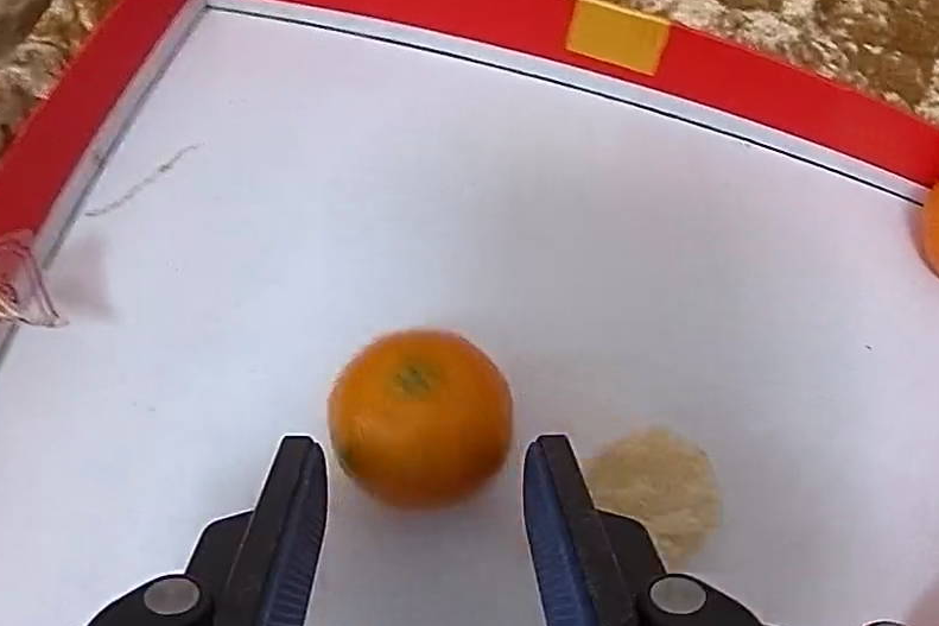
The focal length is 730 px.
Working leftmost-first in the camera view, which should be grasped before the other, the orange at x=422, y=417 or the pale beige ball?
the orange
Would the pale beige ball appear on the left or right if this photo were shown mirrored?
left
